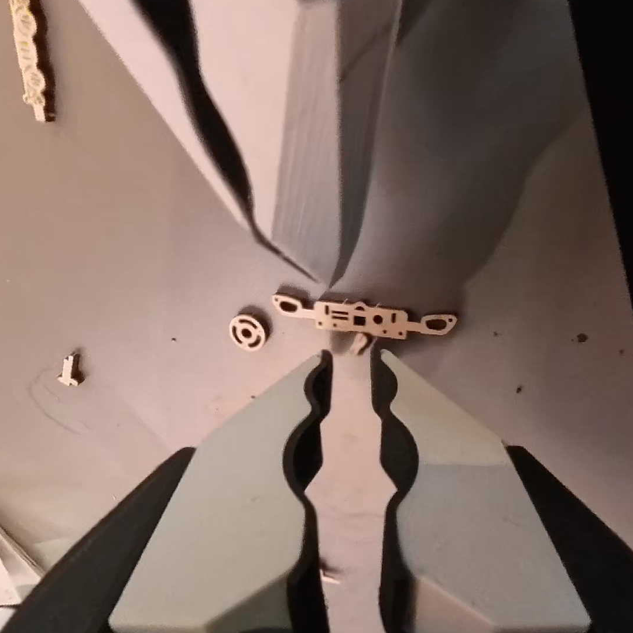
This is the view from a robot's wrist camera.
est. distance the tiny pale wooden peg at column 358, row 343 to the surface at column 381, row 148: 0.055 m
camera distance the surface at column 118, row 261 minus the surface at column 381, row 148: 0.041 m
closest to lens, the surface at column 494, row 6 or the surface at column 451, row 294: the surface at column 494, row 6
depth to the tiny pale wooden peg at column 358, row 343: 0.151 m
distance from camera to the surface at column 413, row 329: 0.140 m
